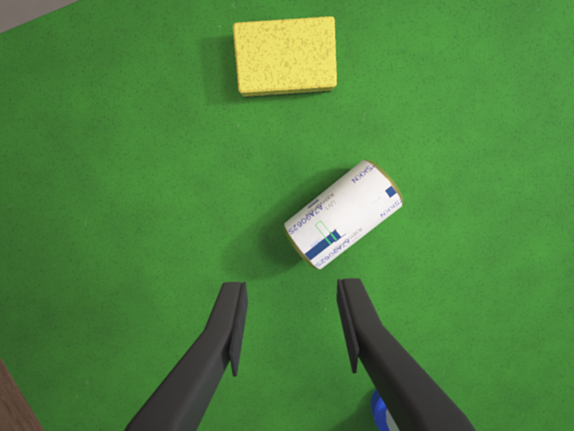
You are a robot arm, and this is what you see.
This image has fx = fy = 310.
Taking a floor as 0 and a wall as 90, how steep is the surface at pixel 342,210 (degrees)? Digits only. 20
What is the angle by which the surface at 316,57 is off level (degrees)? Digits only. 0
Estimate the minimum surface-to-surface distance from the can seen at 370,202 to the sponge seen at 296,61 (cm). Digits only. 8.4
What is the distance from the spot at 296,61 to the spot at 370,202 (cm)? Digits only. 16.5
